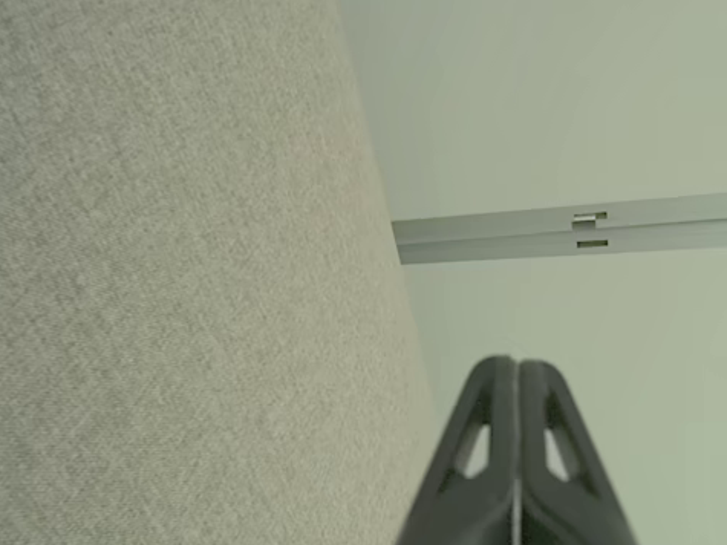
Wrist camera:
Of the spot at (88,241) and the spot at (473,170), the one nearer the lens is the spot at (88,241).
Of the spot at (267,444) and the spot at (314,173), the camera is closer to the spot at (267,444).
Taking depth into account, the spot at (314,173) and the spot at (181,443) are 14 cm apart.
